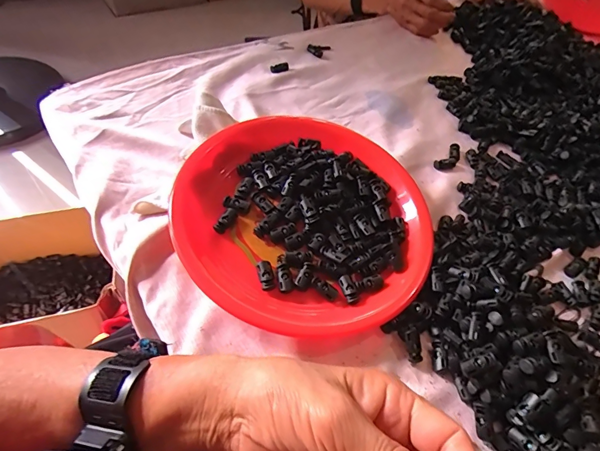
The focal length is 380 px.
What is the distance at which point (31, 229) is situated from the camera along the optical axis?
76.4cm

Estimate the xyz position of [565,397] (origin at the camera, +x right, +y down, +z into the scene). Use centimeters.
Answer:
(20.4, 13.2, 29.1)

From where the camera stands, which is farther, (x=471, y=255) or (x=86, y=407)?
(x=471, y=255)

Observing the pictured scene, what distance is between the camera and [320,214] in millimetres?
389

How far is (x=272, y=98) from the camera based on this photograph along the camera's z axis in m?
0.525

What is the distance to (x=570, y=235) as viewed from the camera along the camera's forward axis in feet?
1.347

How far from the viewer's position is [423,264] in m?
0.374

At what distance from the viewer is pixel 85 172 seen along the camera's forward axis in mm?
409

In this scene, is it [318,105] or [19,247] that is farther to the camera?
[19,247]

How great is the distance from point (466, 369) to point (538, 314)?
9.8 cm

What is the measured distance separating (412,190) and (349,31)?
37.6 cm

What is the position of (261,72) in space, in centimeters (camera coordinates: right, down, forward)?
(-5.6, -22.3, 55.3)

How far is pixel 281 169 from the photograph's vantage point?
16.23 inches

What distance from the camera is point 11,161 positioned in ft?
3.408

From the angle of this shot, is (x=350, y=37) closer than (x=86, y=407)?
No

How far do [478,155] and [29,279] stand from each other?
888 millimetres

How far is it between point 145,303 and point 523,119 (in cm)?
52.9

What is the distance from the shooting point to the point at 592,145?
504 mm

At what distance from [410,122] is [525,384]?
35.2 centimetres

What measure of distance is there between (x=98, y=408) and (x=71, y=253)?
71.8cm

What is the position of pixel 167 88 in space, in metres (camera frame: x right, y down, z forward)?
(-0.178, -0.184, 0.510)

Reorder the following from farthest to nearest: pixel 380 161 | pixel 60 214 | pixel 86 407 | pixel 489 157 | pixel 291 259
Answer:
pixel 60 214
pixel 489 157
pixel 380 161
pixel 291 259
pixel 86 407

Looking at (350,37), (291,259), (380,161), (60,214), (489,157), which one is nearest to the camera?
(291,259)
